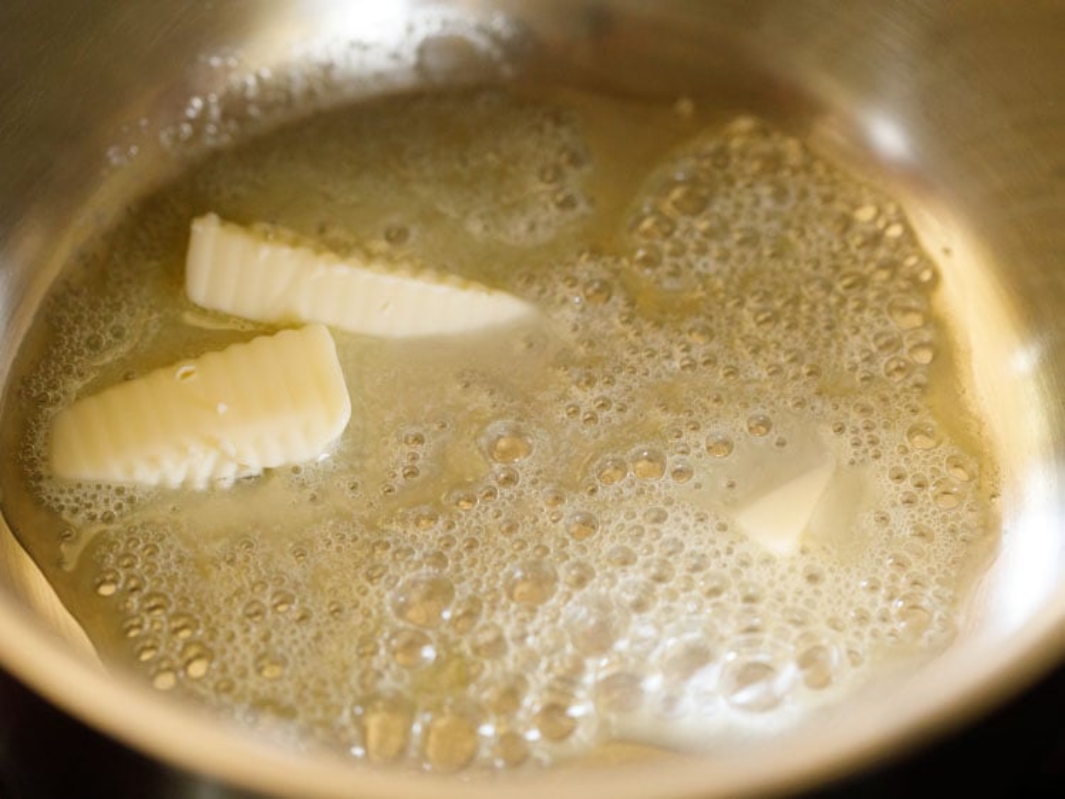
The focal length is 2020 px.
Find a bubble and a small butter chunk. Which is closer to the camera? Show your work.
Bubble: pixel (755, 677), depth: about 27.3 cm
Small butter chunk: pixel (330, 287), depth: about 30.5 cm
Comparison: 27.3 < 30.5
Answer: bubble
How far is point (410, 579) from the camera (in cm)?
28.0
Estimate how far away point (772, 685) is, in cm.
27.3
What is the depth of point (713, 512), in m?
0.288
